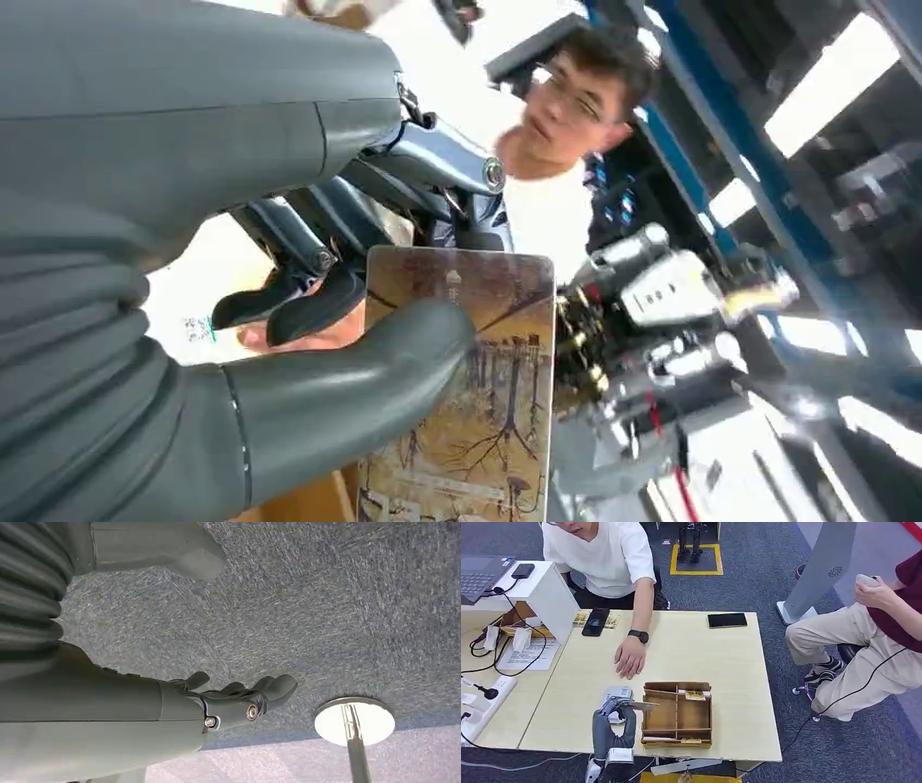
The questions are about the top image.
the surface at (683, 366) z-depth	198cm.
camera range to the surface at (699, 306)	194cm.
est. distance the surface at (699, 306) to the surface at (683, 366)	27cm.
